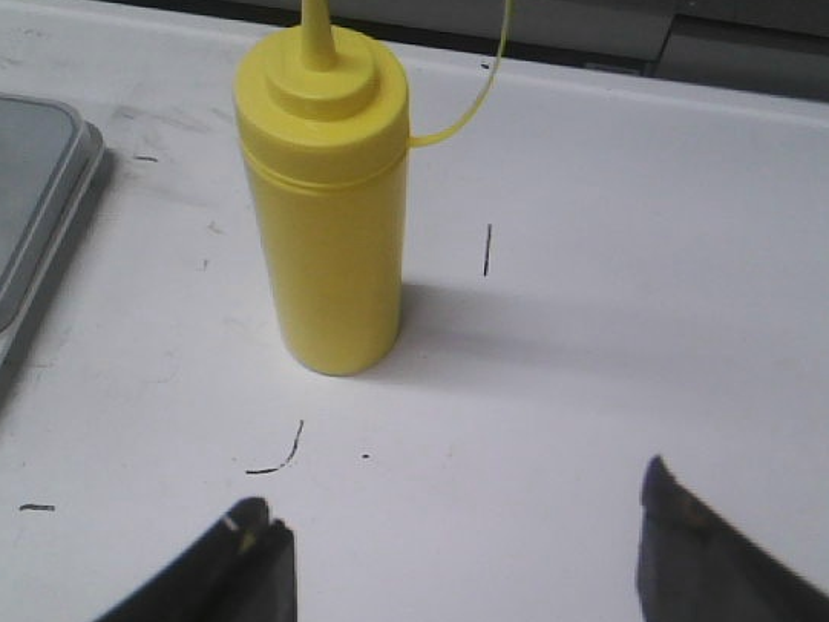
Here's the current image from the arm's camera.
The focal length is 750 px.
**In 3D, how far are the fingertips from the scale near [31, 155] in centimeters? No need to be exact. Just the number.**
37

